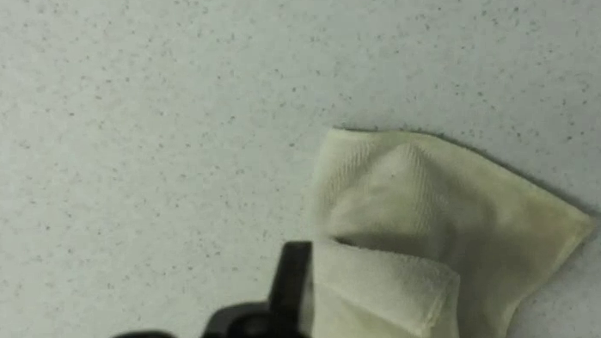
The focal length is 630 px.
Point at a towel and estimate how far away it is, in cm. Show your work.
Location: (444, 236)
Edge pixels: (307, 205), (515, 308)
Apparent span = √((515 − 307)² + (308 − 205)²) = 232 px
Physical span ≈ 12.8 cm
Distance = focal length × physical span / apparent span = 630 × 12.8 / 232 = 34.8 cm
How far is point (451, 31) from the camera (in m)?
0.298
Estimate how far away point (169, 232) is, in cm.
36.3
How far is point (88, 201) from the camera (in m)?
0.358
